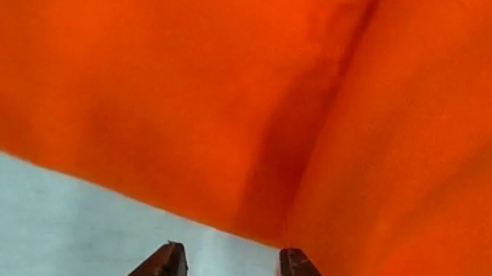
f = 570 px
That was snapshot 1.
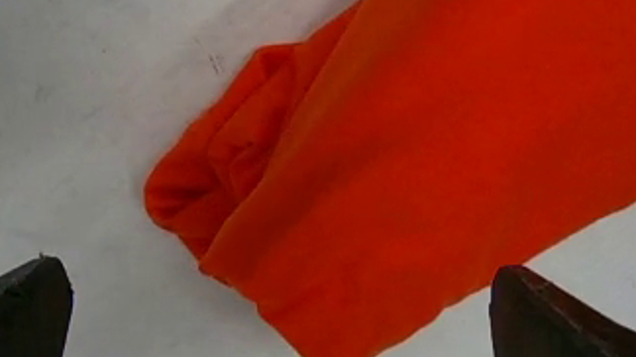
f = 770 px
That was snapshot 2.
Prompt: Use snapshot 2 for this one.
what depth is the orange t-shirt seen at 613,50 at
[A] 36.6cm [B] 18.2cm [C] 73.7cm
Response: B

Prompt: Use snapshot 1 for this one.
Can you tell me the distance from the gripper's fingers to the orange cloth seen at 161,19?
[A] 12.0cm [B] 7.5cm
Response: B

